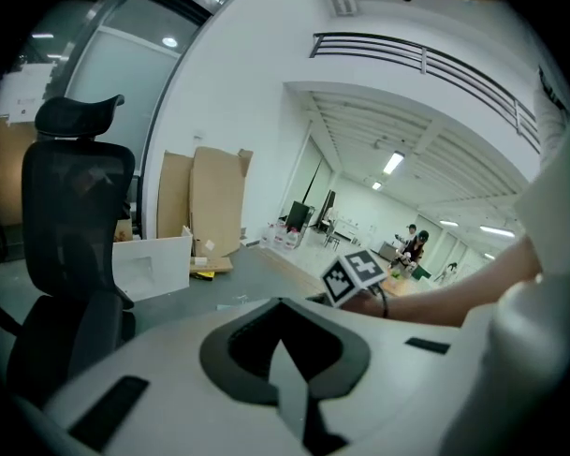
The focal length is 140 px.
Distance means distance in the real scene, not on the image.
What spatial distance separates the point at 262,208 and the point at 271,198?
10.42 inches

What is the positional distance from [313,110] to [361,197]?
166.62 inches

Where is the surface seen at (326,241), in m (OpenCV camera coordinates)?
(1.441, 0.458, 4.818)

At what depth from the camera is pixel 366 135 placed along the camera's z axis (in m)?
2.24

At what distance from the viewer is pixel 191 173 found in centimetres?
109.7

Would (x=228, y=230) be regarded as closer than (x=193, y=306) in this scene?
No

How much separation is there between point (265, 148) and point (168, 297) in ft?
6.59

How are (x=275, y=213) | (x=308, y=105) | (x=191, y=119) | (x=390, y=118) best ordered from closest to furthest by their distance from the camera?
(x=191, y=119)
(x=390, y=118)
(x=308, y=105)
(x=275, y=213)

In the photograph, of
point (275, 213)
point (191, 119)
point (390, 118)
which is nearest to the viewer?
point (191, 119)

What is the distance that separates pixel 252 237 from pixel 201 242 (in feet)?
4.13

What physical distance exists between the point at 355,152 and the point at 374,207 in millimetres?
2822

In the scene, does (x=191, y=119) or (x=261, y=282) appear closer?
(x=191, y=119)

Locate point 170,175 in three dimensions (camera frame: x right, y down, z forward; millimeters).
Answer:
(-971, -451, 968)

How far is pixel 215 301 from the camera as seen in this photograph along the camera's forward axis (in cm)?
104.0

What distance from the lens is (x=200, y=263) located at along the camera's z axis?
122.9cm

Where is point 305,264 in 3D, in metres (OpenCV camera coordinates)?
(0.436, 0.773, 2.910)

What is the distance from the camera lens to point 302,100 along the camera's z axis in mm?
1774

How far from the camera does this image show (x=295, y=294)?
4.992 feet

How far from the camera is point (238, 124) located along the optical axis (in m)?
1.27

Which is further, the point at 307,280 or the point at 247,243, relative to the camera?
the point at 247,243

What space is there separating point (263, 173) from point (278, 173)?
1.333 feet

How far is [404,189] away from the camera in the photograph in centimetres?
374.6

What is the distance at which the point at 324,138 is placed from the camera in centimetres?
303.3
